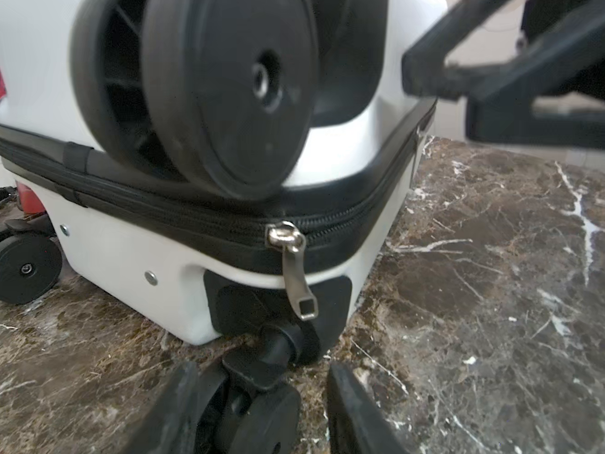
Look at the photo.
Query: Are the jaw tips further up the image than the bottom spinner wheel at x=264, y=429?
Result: Yes.
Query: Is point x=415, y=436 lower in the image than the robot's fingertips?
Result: Yes.
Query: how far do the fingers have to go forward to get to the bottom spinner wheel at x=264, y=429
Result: 0.014 m.
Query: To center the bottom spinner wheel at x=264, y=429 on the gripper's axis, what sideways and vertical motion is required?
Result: Right by 0.001 m / down by 0.052 m.
